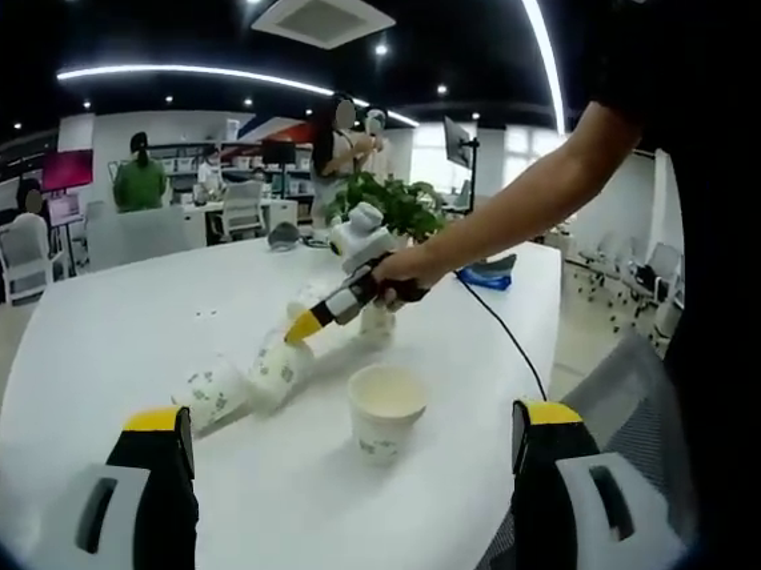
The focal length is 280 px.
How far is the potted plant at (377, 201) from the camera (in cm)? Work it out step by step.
Physical size ≈ 33.2 cm
Endpoints: (339, 192), (443, 217)
Apparent size = sqrt((443 - 339)^2 + (217 - 192)^2) = 107 px
Depth = focal length * physical size / apparent size = 280 * 33.2 / 107 = 86.9 cm
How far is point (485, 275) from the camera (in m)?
0.76
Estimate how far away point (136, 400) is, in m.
0.28
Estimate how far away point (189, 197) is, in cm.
434.3
